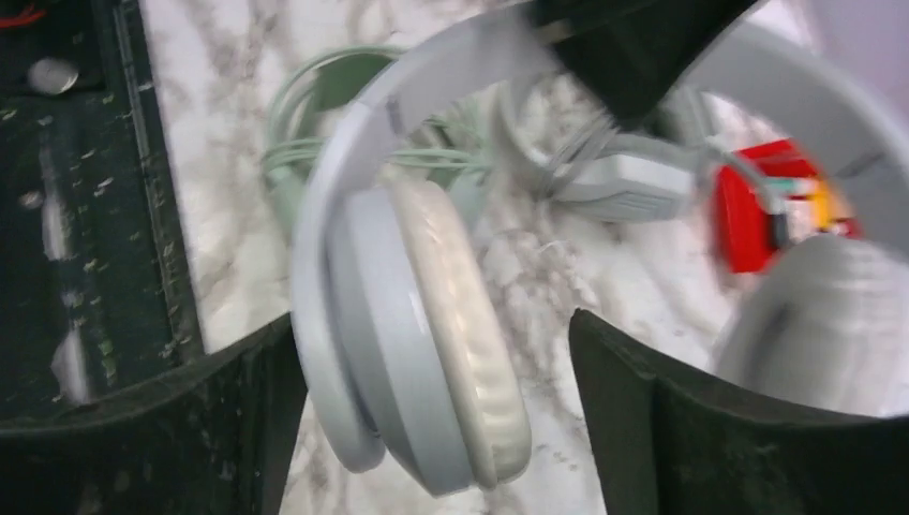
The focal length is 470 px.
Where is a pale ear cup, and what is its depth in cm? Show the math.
Position in the image: (465, 327)
Edge pixels: (422, 182), (510, 478)
Span in pixels = sqrt((510 - 422)**2 + (478 - 182)**2) = 309 px
Real span ~ 7.8 cm
Depth = focal length * real span / span in pixels = 470 * 7.8 / 309 = 11.9 cm
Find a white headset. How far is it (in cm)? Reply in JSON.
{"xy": [412, 381], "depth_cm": 10.7}
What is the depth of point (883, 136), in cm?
15.1
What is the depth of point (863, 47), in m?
0.522
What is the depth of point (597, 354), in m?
0.119
